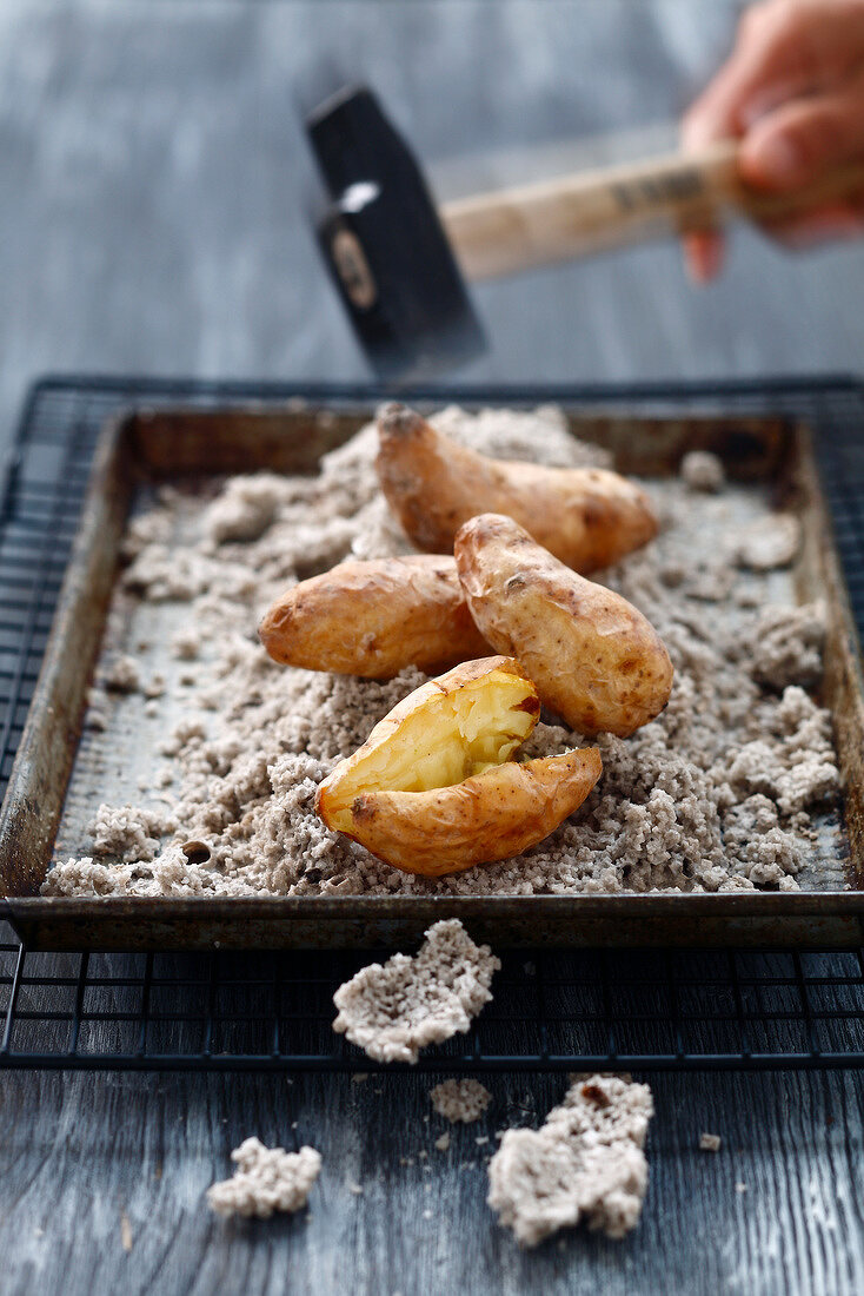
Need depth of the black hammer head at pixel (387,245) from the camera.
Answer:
74.4 centimetres
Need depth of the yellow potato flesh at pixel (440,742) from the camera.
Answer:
57.7 centimetres
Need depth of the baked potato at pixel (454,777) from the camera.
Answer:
57.8 centimetres
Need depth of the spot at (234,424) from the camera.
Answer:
78.2 centimetres
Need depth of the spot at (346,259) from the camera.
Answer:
75.0 centimetres
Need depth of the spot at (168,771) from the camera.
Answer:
64.4 centimetres
